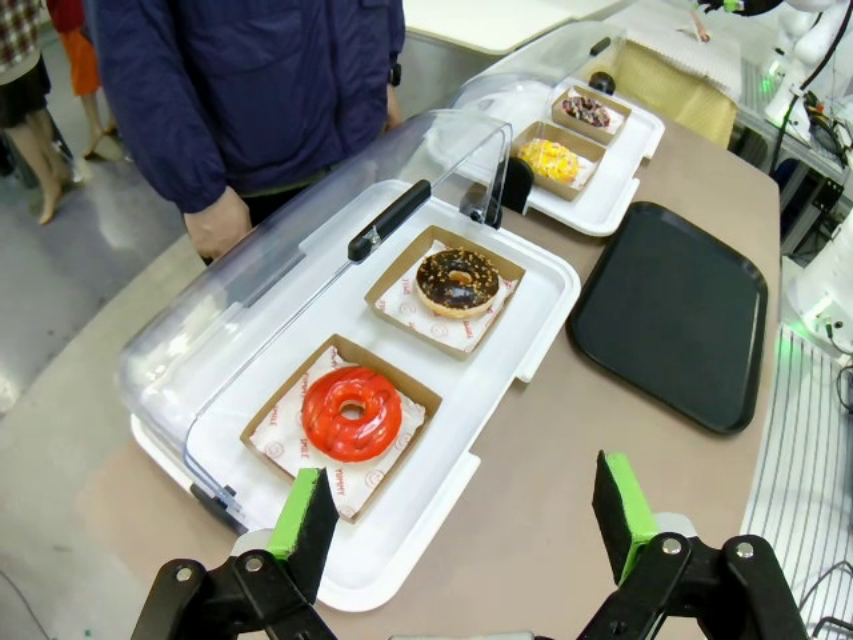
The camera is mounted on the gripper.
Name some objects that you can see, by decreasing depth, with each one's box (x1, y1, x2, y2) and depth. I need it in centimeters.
- brown cardboard tray: [552, 84, 632, 147]; 79.8 cm
- chocolate donut: [562, 95, 610, 128]; 79.4 cm
- brown cardboard tray: [512, 121, 606, 201]; 74.1 cm
- clear plastic cover: [469, 21, 625, 87]; 71.4 cm
- yellow topped donut: [518, 139, 580, 184]; 68.7 cm
- white tray: [461, 77, 665, 236]; 67.5 cm
- black serving tray: [566, 203, 768, 435]; 58.4 cm
- brown cardboard tray: [365, 225, 525, 359]; 56.5 cm
- chocolate donut: [416, 249, 498, 319]; 53.1 cm
- red glazed donut: [301, 367, 401, 463]; 40.6 cm
- white tray: [181, 181, 580, 611]; 37.7 cm
- clear plastic cover: [119, 111, 510, 501]; 29.3 cm

